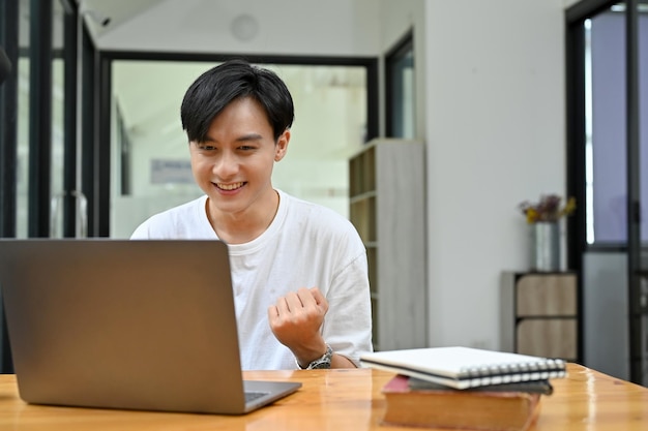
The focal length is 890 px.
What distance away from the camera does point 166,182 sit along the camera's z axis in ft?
20.7

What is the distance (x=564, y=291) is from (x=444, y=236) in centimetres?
75

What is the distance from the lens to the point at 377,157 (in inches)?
207

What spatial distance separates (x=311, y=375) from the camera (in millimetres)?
1292

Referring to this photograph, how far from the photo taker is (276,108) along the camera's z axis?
1.69 metres

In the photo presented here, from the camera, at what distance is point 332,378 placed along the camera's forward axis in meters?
1.27

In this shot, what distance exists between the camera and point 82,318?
1.06m

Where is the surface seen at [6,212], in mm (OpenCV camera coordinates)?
(-1201, -12, 3371)

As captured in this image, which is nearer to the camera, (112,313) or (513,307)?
(112,313)

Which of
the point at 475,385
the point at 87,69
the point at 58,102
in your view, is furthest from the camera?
the point at 87,69

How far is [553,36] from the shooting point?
17.6 feet

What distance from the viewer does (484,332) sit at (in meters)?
5.24

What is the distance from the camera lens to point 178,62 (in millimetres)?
6328

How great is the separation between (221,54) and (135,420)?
5506 millimetres

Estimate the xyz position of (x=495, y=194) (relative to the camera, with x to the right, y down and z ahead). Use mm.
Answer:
(1011, -122, 5254)

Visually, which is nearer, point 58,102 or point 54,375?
point 54,375

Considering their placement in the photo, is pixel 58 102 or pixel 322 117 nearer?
pixel 58 102

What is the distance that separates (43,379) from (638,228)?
3.79m

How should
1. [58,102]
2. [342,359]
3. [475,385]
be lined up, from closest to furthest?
[475,385], [342,359], [58,102]

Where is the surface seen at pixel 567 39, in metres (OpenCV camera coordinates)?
(1.46, -1.06, 5.34)

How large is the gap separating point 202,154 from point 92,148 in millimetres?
4805

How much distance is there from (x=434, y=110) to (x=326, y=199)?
1.40 meters

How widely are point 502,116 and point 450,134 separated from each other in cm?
33
